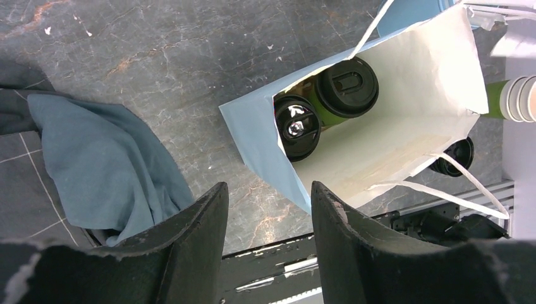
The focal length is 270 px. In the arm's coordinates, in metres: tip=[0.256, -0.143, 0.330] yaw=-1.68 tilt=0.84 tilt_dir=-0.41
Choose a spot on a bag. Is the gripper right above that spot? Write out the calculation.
Bag: at (378, 163)
Spot straight below the gripper: (209, 147)
Error right in the image ~ 0.153 m
Error up in the image ~ -0.006 m
Image right, in the arm's axes = (cos(yaw), sin(yaw)) = (cos(-1.68), sin(-1.68)) = (-0.109, -0.994)
Image up, in the arm's axes = (-sin(yaw), cos(yaw)) = (0.994, -0.109)
Move = error right * image right + error up * image up = 0.153 * (-0.109, -0.994) + (-0.006) * (0.994, -0.109) = (-0.023, -0.151) m
New position = tip + move = (0.256, -0.143) + (-0.023, -0.151) = (0.233, -0.294) m
Length of the move = sqrt((-0.023)**2 + (-0.151)**2) = 0.153 m
Lined up (within 0.02 m)? 0.153 >= 0.02, so no
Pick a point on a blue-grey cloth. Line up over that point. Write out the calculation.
Blue-grey cloth: at (112, 169)
Spot straight below the gripper: (209, 147)
Error right in the image ~ -0.123 m
Error up in the image ~ -0.016 m
Image right, in the arm's axes = (cos(yaw), sin(yaw)) = (cos(-1.68), sin(-1.68)) = (-0.109, -0.994)
Image up, in the arm's axes = (-sin(yaw), cos(yaw)) = (0.994, -0.109)
Move = error right * image right + error up * image up = -0.123 * (-0.109, -0.994) + (-0.016) * (0.994, -0.109) = (-0.002, 0.124) m
New position = tip + move = (0.256, -0.143) + (-0.002, 0.124) = (0.254, -0.019) m
Length of the move = sqrt((-0.002)**2 + 0.124**2) = 0.124 m
Already lined up (within 0.02 m)? 0.124 >= 0.02, so no
